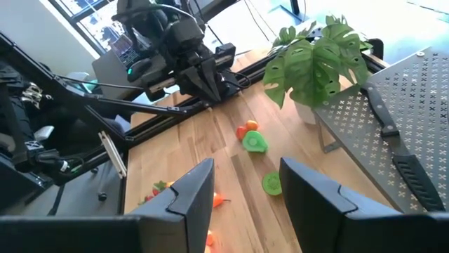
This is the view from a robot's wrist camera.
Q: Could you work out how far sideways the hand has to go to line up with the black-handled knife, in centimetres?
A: right 20.3 cm
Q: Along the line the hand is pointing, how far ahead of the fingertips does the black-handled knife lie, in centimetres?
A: 14.4 cm
